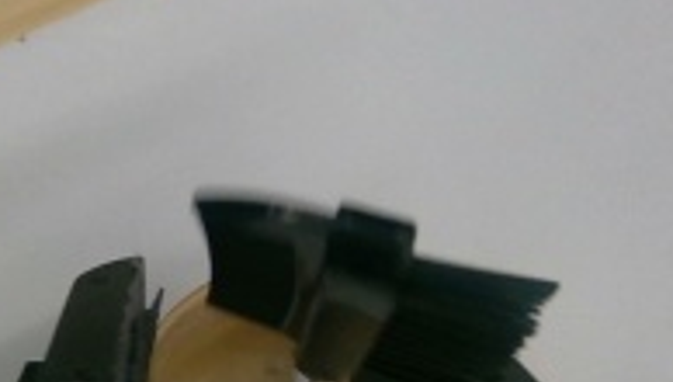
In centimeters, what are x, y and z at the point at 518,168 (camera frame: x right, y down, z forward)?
(6.6, -0.7, 30.4)

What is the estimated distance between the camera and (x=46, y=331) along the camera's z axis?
0.22m

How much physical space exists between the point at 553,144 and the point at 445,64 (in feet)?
0.17

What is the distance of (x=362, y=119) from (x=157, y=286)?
0.10 m

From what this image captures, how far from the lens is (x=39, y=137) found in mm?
254

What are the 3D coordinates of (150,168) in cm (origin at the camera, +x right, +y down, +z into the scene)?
(-6.5, -0.8, 26.1)

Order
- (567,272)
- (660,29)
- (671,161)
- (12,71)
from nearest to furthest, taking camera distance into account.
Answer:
(12,71) < (567,272) < (671,161) < (660,29)

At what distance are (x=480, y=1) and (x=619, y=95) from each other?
0.07 m

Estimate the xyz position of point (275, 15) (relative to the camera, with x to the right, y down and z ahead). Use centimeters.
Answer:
(-2.6, -6.9, 31.1)

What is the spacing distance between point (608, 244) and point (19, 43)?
0.23 metres

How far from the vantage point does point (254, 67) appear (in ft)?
0.97

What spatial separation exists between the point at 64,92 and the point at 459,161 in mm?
149

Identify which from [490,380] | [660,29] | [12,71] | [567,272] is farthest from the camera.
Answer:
[660,29]

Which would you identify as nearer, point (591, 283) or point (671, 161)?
point (591, 283)

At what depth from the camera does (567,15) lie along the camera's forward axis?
1.158ft

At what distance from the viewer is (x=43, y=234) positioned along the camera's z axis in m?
0.24

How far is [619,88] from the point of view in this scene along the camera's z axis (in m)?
0.34

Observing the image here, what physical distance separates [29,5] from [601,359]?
25.7cm

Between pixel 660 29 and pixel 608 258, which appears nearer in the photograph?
pixel 608 258

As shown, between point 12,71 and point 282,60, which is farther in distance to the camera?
point 282,60

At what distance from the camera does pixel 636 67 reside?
348 mm

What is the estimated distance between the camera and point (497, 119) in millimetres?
314

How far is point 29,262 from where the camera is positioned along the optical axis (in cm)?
23.0
